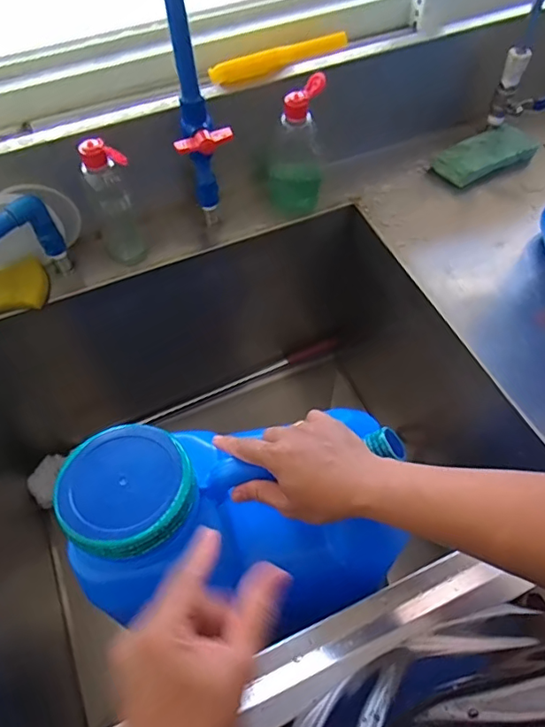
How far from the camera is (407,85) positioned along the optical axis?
84.3cm

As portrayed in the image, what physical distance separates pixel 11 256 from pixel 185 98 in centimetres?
29.8

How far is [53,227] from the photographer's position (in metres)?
0.620

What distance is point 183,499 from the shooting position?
0.450 m

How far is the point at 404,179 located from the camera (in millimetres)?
765

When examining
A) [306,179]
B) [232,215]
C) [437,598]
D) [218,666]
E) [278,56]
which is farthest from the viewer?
[232,215]

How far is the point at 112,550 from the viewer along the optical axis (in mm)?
424

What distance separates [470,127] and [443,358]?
414mm

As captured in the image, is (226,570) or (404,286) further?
(404,286)

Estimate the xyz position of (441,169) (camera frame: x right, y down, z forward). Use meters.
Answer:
(0.244, -0.279, 0.746)

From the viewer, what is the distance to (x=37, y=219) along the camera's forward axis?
60.3 centimetres

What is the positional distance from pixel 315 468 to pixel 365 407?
584mm

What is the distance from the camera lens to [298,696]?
394 millimetres

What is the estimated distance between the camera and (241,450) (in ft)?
1.509

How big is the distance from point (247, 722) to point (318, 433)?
0.221 m

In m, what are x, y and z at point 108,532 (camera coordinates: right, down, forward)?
(-0.136, 0.140, 0.429)

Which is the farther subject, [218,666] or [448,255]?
[448,255]

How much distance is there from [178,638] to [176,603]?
0.064 ft

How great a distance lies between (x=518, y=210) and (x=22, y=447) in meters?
0.880

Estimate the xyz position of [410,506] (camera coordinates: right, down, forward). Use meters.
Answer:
(0.101, 0.105, 0.379)

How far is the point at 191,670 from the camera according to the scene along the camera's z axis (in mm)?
288

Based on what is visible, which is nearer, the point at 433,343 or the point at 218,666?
the point at 218,666

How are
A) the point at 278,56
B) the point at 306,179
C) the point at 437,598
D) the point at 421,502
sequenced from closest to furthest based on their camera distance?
1. the point at 421,502
2. the point at 437,598
3. the point at 278,56
4. the point at 306,179
